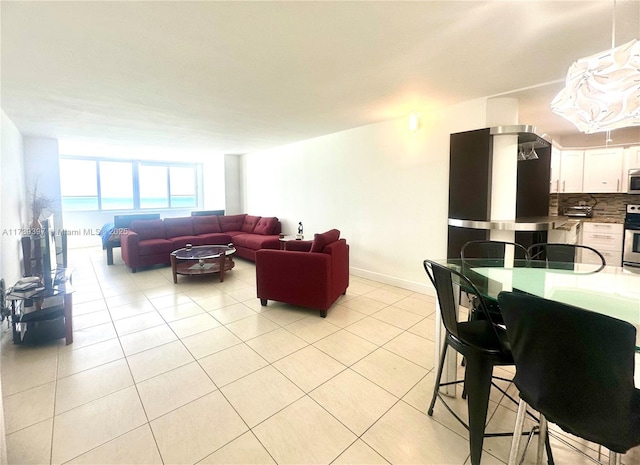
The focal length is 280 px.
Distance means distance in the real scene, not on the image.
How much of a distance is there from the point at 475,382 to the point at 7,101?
17.4ft

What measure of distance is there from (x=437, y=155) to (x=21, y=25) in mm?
3907

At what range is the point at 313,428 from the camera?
64.9 inches

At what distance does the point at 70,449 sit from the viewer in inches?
58.8

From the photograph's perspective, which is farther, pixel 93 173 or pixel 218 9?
pixel 93 173

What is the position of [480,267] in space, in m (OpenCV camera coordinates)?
(1.27, 0.28, 2.18)

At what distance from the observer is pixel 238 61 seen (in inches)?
89.4

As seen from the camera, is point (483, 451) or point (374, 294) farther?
point (374, 294)

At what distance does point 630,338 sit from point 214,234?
6.23 meters

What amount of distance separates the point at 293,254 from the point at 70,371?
6.96ft

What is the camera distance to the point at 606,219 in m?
4.73

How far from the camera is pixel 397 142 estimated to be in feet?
13.1

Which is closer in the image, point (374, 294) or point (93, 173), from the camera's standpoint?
point (374, 294)

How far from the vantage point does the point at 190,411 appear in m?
1.77

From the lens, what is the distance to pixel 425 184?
374cm

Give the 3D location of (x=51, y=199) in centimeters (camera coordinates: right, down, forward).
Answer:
(-526, -65, 542)

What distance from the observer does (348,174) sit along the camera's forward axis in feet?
15.5

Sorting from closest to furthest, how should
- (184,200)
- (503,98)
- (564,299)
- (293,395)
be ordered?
(564,299) < (293,395) < (503,98) < (184,200)

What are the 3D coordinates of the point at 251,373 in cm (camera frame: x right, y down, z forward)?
(-53, 110, 215)

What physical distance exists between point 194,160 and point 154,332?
7309 mm

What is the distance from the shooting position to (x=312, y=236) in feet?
18.2

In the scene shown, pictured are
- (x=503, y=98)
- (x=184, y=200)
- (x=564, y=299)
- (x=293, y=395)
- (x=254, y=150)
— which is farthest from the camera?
(x=184, y=200)

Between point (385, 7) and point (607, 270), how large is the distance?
248 cm
